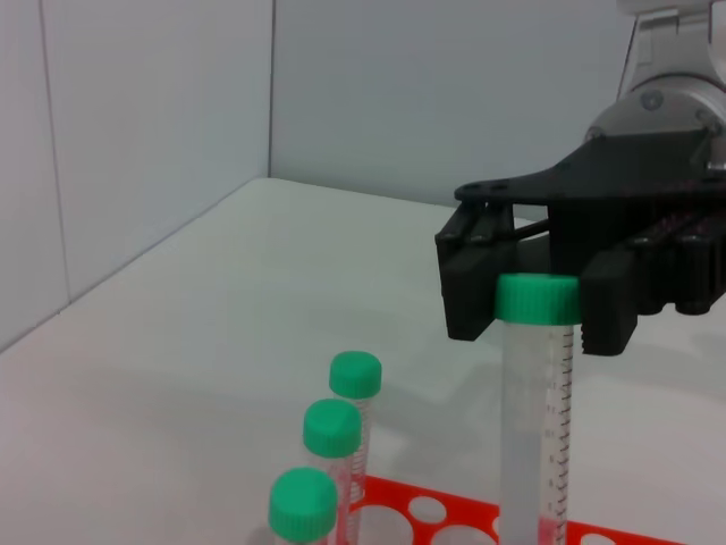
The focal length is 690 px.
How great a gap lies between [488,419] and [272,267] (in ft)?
0.831

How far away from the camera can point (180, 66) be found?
60.6 centimetres

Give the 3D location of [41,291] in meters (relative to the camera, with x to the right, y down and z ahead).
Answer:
(-0.222, 0.011, 0.493)

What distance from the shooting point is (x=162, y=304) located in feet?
1.772

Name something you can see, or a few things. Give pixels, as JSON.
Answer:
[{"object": "cap", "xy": [535, 298]}]

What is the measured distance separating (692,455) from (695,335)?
0.172 meters

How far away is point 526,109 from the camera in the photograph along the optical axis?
750 mm

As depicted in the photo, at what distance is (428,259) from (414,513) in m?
0.391

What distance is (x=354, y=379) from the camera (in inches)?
10.71

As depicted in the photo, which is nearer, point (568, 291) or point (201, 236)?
point (568, 291)

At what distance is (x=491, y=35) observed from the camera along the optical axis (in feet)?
2.389

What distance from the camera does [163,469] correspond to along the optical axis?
0.380 meters

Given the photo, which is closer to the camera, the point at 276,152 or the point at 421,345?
the point at 421,345

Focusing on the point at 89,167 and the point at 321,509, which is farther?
the point at 89,167

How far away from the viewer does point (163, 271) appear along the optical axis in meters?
0.589

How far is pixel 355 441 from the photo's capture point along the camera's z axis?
0.244 metres

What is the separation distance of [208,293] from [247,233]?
0.134 meters

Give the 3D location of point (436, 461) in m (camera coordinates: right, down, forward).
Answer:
(0.047, 0.110, 0.407)
